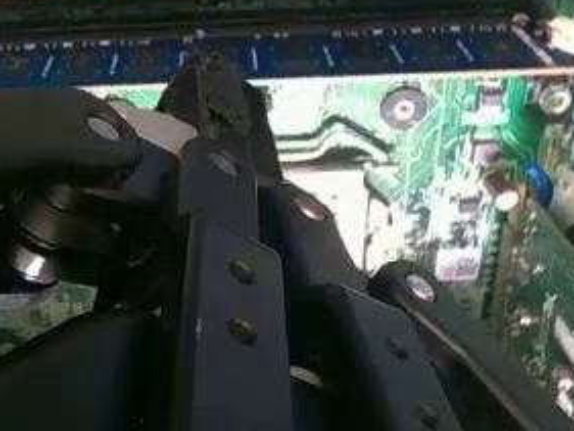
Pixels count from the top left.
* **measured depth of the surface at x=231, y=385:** 2.9 inches
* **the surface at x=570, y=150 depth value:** 8.9 inches
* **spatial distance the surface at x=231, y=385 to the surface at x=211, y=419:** 0.2 inches
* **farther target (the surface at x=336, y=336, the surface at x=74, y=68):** the surface at x=74, y=68
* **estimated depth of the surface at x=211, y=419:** 2.7 inches
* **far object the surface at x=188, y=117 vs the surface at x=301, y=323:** the surface at x=188, y=117
